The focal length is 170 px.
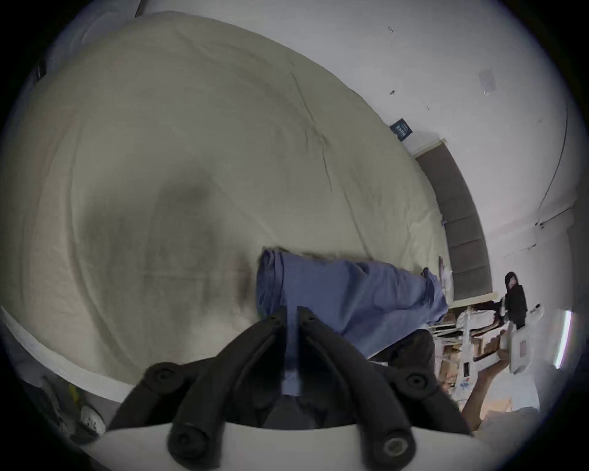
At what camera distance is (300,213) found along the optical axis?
21.3 centimetres

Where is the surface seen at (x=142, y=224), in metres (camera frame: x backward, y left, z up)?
(-0.111, 0.131, 0.011)

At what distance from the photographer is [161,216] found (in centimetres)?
12.3

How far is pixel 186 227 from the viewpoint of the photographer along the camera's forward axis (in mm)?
135

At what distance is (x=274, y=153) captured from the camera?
0.704 feet

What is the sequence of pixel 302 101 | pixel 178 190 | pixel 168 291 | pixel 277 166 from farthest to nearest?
pixel 302 101 → pixel 277 166 → pixel 178 190 → pixel 168 291

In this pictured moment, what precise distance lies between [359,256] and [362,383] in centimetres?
23.4

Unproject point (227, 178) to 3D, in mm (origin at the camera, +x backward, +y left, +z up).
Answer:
(-168, 71, 61)

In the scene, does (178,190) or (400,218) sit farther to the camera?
(400,218)

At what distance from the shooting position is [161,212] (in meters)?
0.124

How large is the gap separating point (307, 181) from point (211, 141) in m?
0.137

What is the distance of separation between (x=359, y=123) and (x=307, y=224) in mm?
500

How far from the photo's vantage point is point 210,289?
133mm

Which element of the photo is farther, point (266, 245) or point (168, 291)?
point (266, 245)

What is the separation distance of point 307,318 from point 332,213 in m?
0.184

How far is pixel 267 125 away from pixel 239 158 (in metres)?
0.087

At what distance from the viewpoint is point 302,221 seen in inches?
8.35

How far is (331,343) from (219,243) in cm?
12.6

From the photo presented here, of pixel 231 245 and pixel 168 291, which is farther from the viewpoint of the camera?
pixel 231 245

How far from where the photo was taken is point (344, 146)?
1.111 feet

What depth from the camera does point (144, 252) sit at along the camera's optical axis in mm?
108

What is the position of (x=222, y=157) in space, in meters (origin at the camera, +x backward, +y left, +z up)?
(-0.170, 0.080, 0.088)

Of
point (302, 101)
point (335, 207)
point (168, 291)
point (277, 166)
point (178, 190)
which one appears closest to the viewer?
point (168, 291)
